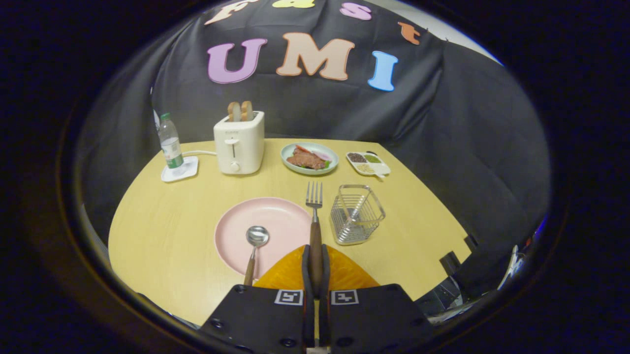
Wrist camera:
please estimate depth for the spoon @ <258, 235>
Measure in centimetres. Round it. About 28 cm.
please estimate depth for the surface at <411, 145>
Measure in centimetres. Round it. About 100 cm.
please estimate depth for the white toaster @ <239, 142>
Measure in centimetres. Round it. About 35 cm.
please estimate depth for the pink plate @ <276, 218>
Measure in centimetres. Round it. About 32 cm.
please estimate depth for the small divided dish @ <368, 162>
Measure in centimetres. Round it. About 62 cm.
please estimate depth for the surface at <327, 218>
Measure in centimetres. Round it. About 37 cm.
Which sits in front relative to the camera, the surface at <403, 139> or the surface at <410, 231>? The surface at <410, 231>.
